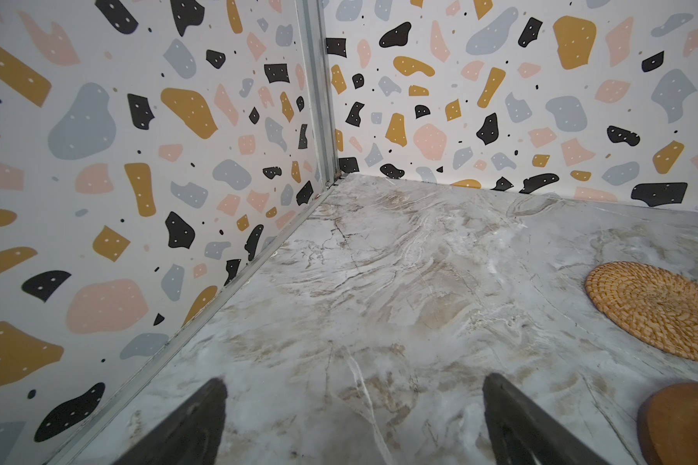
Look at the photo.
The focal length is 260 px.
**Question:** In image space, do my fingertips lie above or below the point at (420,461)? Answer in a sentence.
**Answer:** In the picture, the fingertips are above the point at (420,461).

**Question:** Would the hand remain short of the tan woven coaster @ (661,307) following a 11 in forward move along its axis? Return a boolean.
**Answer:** False

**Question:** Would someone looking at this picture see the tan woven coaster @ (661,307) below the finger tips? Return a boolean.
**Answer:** False.

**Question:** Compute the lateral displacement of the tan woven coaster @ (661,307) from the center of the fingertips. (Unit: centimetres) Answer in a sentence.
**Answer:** To line the gripper up with the tan woven coaster @ (661,307), it needs to move 27.7 cm right.

